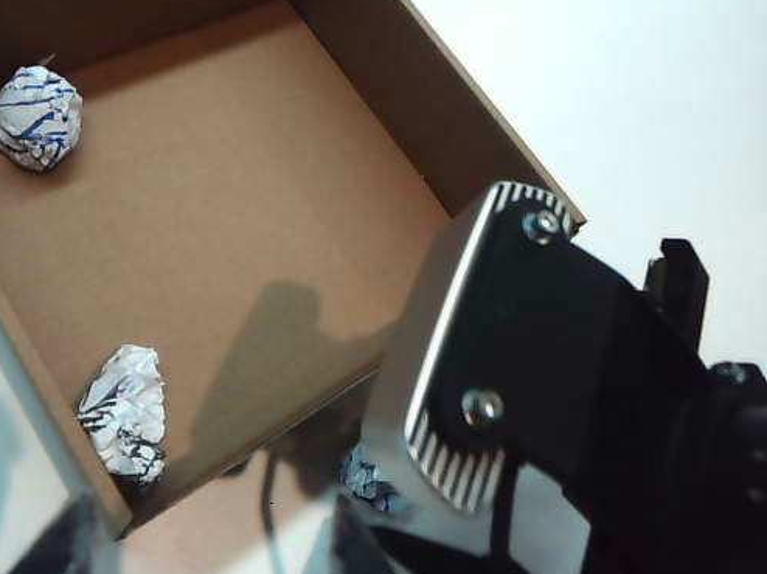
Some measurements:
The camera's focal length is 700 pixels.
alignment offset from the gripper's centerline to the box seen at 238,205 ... left: 1.3 centimeters, down: 5.8 centimeters
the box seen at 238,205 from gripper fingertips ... 22.3 centimeters
